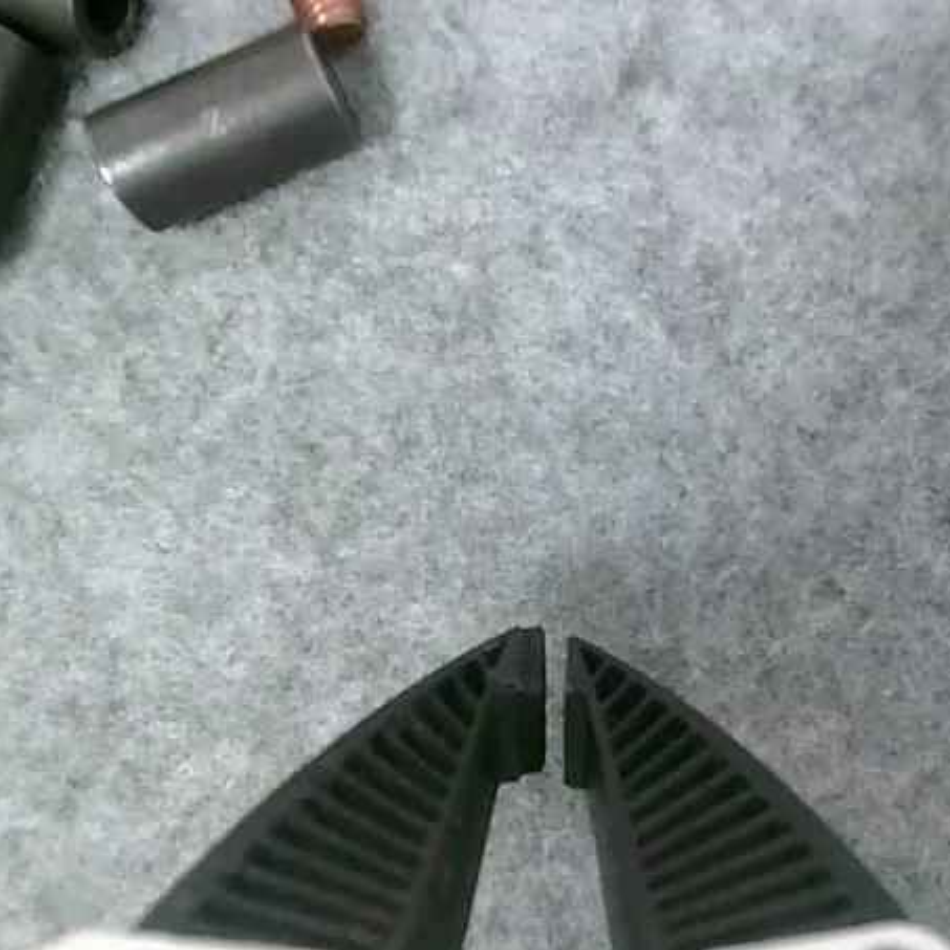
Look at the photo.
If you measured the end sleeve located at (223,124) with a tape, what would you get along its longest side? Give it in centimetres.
3.5 cm

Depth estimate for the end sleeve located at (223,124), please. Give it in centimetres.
13.2 cm

